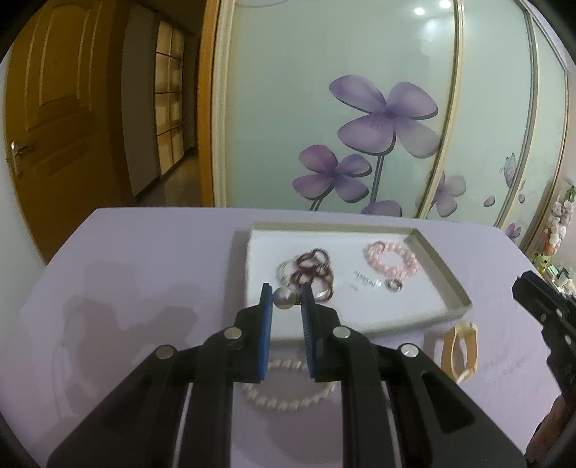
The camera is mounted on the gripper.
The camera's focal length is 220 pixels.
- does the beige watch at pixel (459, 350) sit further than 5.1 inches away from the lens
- yep
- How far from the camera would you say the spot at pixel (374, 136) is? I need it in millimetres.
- ~659 millimetres
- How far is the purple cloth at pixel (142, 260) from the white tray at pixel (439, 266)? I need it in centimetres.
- ~45.5 centimetres
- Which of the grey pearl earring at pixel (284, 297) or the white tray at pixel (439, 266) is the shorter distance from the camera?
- the grey pearl earring
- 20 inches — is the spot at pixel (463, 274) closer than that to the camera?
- yep
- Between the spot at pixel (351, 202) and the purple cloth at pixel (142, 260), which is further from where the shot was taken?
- the spot at pixel (351, 202)
